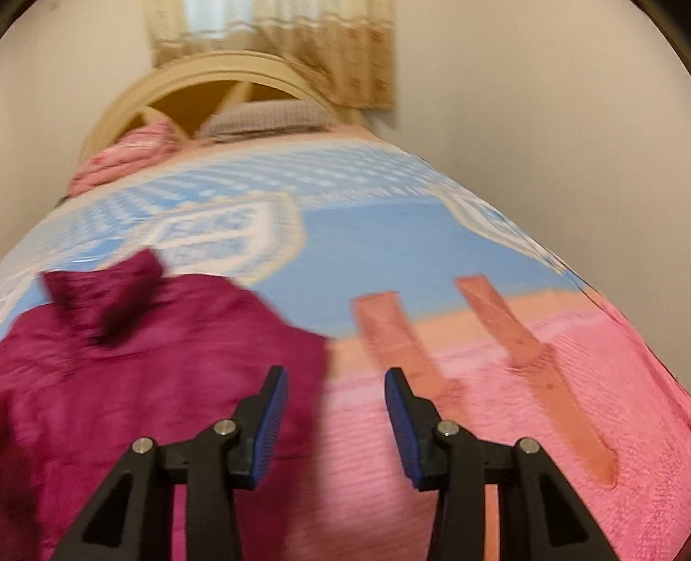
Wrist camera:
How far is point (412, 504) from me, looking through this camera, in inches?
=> 5.0 in
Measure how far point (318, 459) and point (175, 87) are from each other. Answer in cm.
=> 179.9 cm
